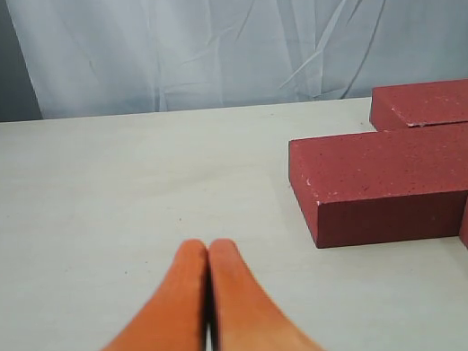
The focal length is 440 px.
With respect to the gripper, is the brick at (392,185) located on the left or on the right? right
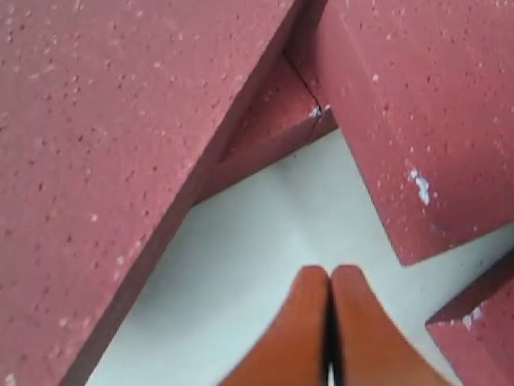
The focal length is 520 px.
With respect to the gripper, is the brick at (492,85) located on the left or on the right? right
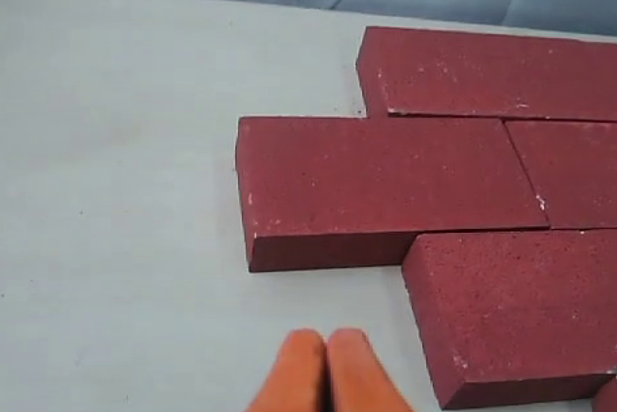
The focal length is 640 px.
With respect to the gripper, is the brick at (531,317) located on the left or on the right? right
